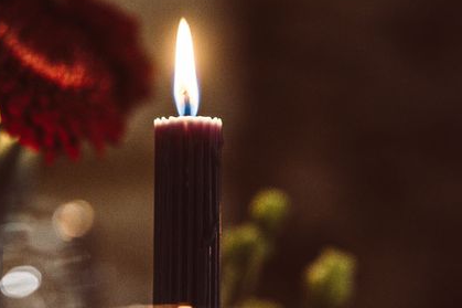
Query: How long is the candle flame @ 185,73 in actual size? Use mm. A rough figure will do. Digits only.
Result: 30
